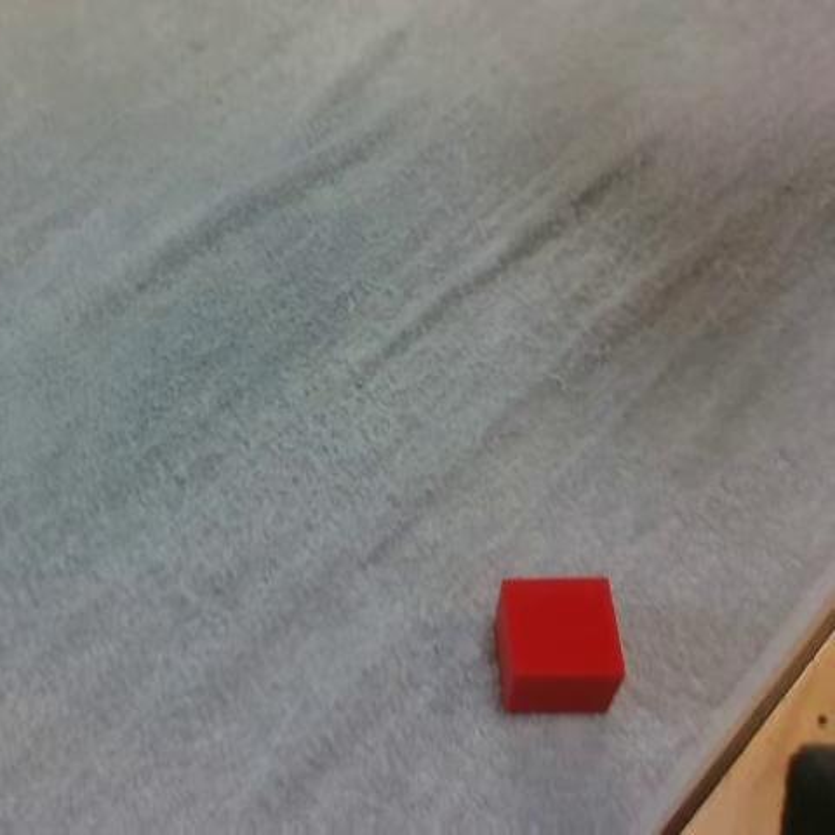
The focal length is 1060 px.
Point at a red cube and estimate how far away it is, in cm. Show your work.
Position in the image: (559, 642)
Endpoints: (559, 578), (559, 712)
Apparent size = 712 - 578 = 134 px
Physical size ≈ 4.7 cm
Distance from the camera = focal length · physical size / apparent size = 1060 · 4.7 / 134 = 37.2 cm
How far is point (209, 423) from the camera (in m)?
0.477
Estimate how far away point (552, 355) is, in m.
0.485
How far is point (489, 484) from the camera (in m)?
0.444
